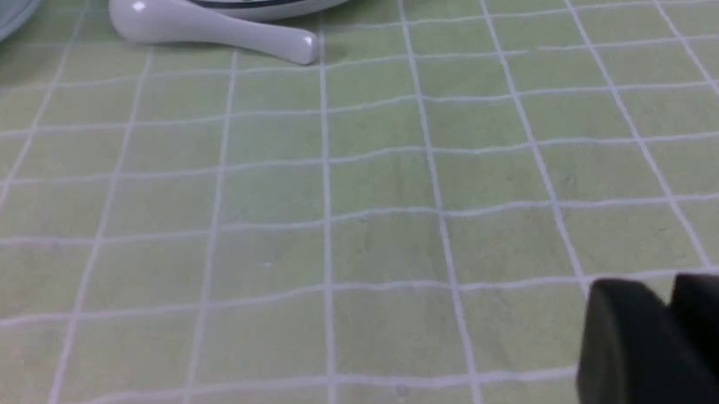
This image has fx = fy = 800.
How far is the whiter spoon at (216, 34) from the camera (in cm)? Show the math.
Real span ≈ 12.0 cm
Edge pixels: (110, 0), (305, 64)
Span in the image = √((305 − 110)² + (64 − 0)²) = 205 px
Depth = focal length × real span ÷ span in the image = 800 × 12.0 ÷ 205 = 46.8 cm
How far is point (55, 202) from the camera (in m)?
0.356
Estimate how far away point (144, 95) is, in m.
0.417
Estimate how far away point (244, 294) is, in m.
0.307
